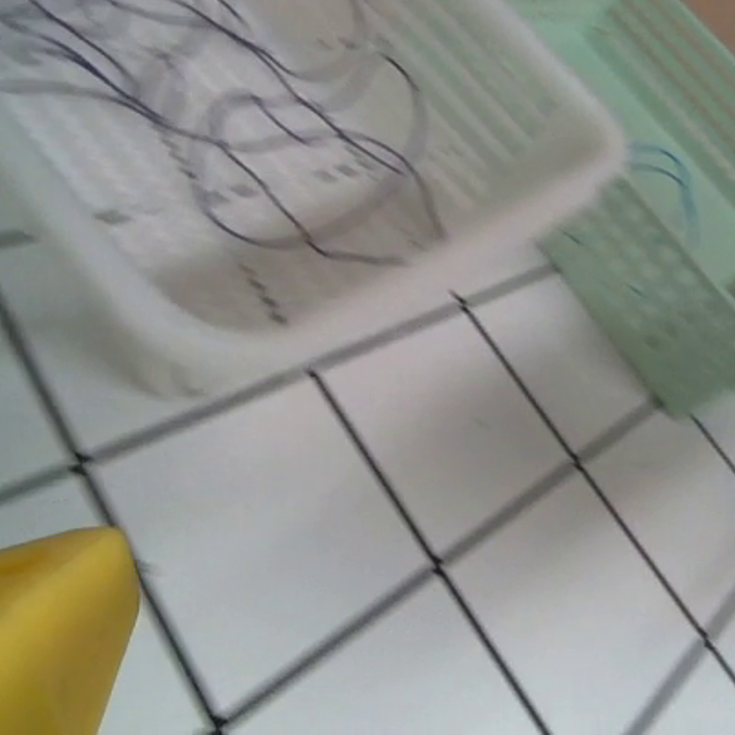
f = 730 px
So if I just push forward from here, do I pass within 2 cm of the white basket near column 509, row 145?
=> no
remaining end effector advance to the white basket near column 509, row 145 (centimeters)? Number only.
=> 30.8
